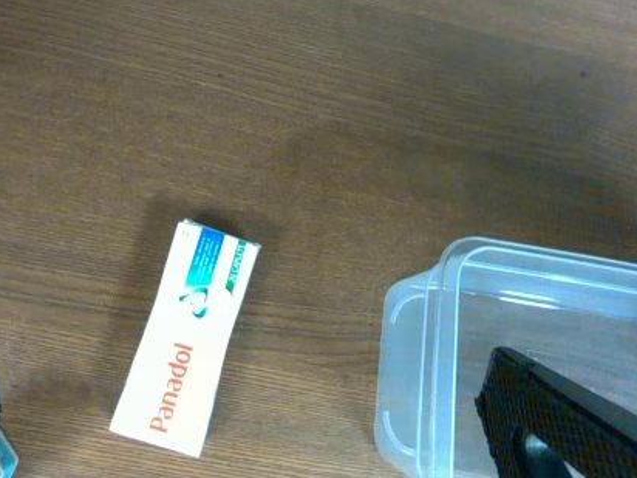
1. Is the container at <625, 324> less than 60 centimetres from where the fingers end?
Yes.
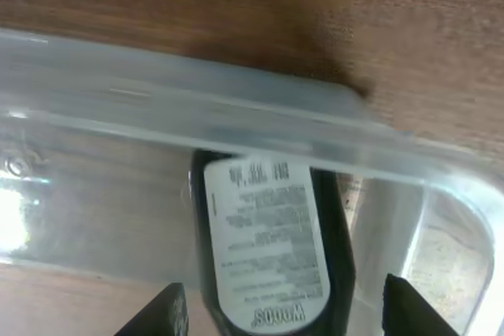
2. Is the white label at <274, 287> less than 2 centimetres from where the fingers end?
No.
